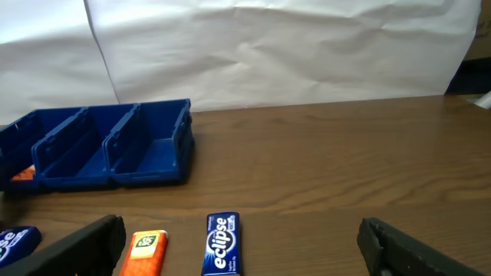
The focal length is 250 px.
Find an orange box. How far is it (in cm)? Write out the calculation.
Location: (143, 259)
Opposite edges: (128, 250), (163, 257)
Apparent size = √((163 − 128)² + (257 − 250)²) = 36 px
True size ≈ 3.9 cm
Depth = focal length × true size / apparent size = 250 × 3.9 / 36 = 27.1 cm
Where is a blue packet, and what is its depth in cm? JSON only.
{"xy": [19, 238], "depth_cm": 28.3}
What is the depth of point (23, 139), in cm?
43.3
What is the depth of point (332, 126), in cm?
51.9
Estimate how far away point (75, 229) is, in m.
0.32
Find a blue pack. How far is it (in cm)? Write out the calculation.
Location: (222, 254)
Opposite edges: (206, 244), (239, 244)
Apparent size = 239 − 206 = 33 px
True size ≈ 3.5 cm
Depth = focal length × true size / apparent size = 250 × 3.5 / 33 = 26.5 cm
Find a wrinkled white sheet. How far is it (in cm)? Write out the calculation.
Location: (256, 53)
Opposite edges: (104, 55), (463, 55)
Apparent size = 463 − 104 = 359 px
True size ≈ 80.9 cm
Depth = focal length × true size / apparent size = 250 × 80.9 / 359 = 56.3 cm
